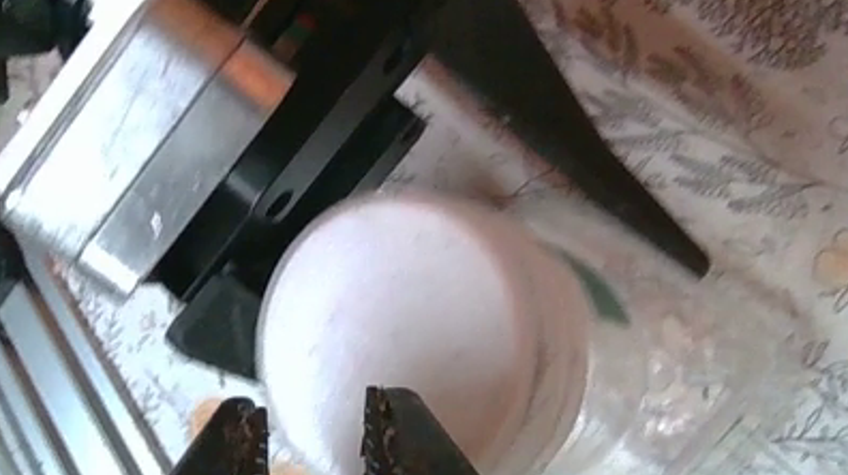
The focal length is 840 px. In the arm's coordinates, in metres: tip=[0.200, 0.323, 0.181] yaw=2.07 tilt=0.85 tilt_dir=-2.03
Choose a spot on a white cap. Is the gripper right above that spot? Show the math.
White cap: pixel (405, 343)
Where the gripper would land: (343, 429)
Error right in the image ≈ 0.008 m
Error up in the image ≈ 0.010 m
Image right, in the arm's axes = (cos(yaw), sin(yaw)) = (cos(2.07), sin(2.07)) = (-0.479, 0.878)
Image up, in the arm's axes = (-sin(yaw), cos(yaw)) = (-0.878, -0.479)
Move = error right × image right + error up × image up = 0.008 × (-0.479, 0.878) + 0.010 × (-0.878, -0.479) = (-0.013, 0.002) m
Target = tip + move = (0.200, 0.323) + (-0.013, 0.002) = (0.187, 0.325) m
Length of the move = √((-0.013)² + 0.002²) = 0.013 m
Lined up (within 0.02 m)? 0.013 < 0.02, so yes
